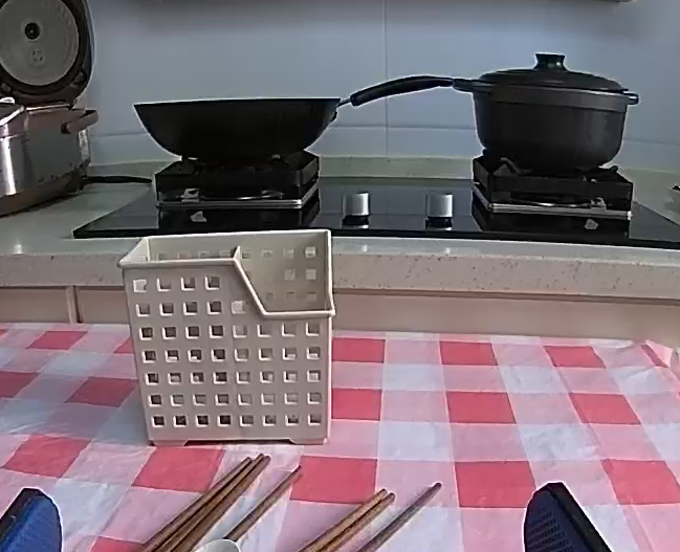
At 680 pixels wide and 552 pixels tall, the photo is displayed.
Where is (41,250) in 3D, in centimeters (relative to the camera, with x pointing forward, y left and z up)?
(71.7, 35.6, 3.5)

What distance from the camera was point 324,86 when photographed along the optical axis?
3.972ft

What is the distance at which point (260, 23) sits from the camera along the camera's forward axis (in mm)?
1182

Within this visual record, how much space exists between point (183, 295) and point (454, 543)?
24.4cm

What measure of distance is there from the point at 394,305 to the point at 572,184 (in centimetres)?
34.9

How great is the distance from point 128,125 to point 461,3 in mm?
706

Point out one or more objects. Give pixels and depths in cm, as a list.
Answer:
- red-and-white checked tablecloth [500,473]: 44.0 cm
- cream perforated utensil basket [233,348]: 45.1 cm

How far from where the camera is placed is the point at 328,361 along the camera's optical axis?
45.9cm

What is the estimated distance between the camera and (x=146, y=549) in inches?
13.81

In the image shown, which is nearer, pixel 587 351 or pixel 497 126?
pixel 587 351

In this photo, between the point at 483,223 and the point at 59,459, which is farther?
the point at 483,223

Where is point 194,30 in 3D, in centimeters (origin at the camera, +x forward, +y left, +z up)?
(119.3, 27.9, 48.9)

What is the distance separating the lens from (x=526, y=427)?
50.4cm

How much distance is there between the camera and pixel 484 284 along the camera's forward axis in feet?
2.18

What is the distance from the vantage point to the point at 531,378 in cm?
59.3

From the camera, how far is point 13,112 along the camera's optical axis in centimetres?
91.1

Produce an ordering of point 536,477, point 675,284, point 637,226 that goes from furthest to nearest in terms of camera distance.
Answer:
point 637,226 → point 675,284 → point 536,477

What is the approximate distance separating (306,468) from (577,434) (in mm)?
221
